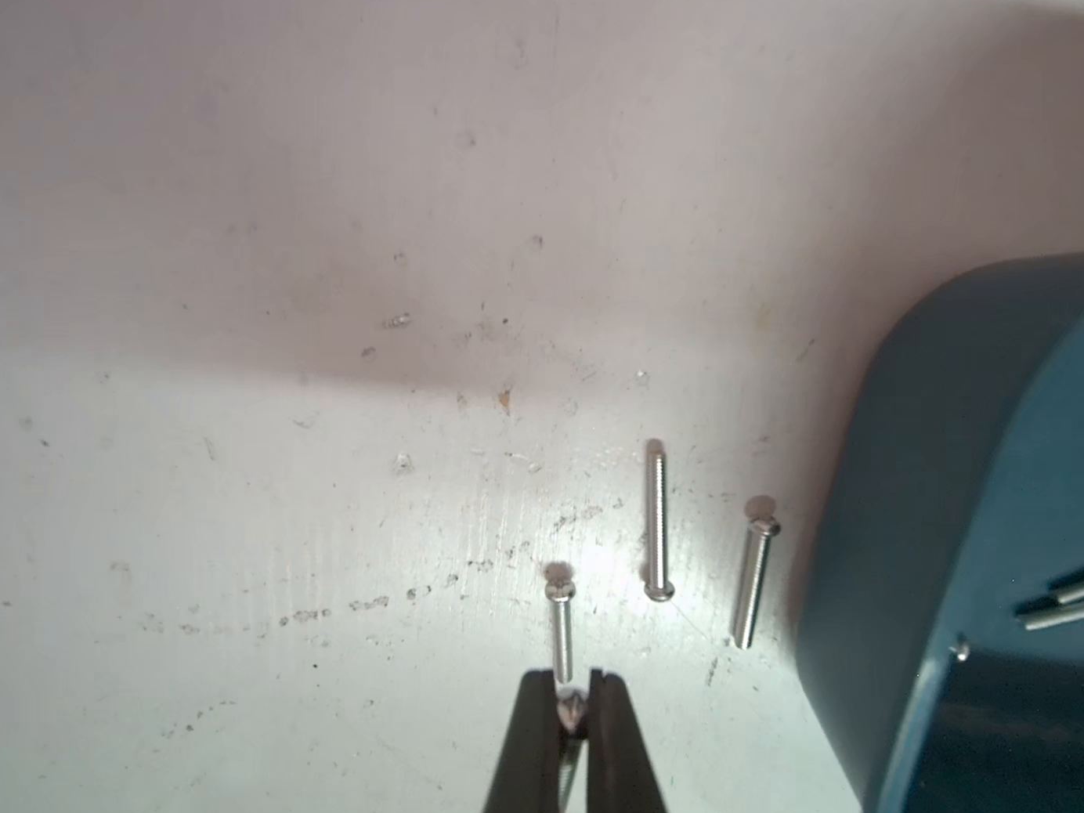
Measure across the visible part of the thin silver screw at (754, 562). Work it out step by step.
Actual size ≈ 4.1 cm
Edge pixels: (735, 641), (766, 517)
Size in pixels = sqrt((766 - 735)^2 + (641 - 517)^2) = 128 px
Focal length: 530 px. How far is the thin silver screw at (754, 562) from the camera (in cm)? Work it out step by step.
Distance from the camera = focal length * actual size / size in pixels = 530 * 4.1 / 128 = 17.0 cm
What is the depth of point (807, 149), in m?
0.141
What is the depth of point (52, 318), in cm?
14.0
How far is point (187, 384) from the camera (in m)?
0.146
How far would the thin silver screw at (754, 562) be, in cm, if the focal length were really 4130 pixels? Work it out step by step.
Distance from the camera = focal length * actual size / size in pixels = 4130 * 4.1 / 128 = 132.3 cm
